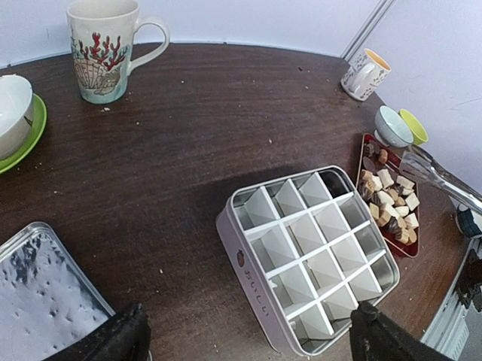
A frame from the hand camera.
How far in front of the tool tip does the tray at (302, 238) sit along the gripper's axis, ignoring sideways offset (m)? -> About 0.185 metres.
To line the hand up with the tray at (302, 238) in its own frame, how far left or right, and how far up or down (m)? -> 0.064 metres to the right, then 0.093 metres down.
